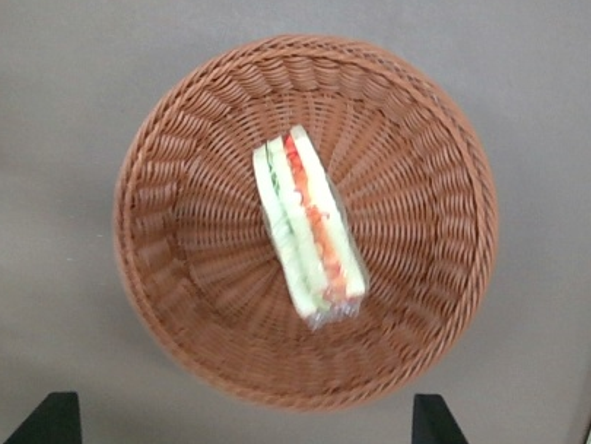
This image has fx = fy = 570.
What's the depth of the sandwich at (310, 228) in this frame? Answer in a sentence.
Along the camera's viewing axis, the sandwich at (310, 228) is 38.9 cm out.
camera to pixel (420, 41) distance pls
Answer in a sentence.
The range from the camera to pixel (420, 41) is 45.9 cm.
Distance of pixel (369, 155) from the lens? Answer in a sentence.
From the viewpoint of this photo, pixel (369, 155) is 46.3 cm away.
